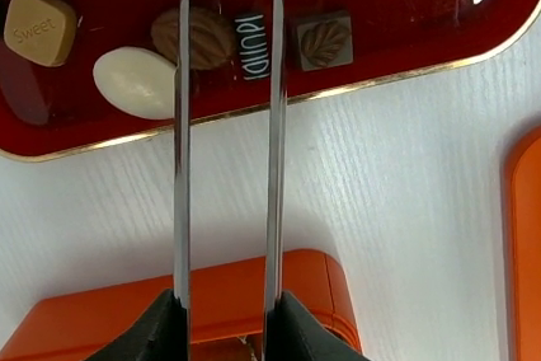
Determine if the tan square near (40,28) sits right or left of the dark red tray near (401,9) in the picture.
A: right B: left
Answer: B: left
if the gripper shifts left, is it moving away from the dark square near (321,40)?
A: No B: Yes
Answer: B: Yes
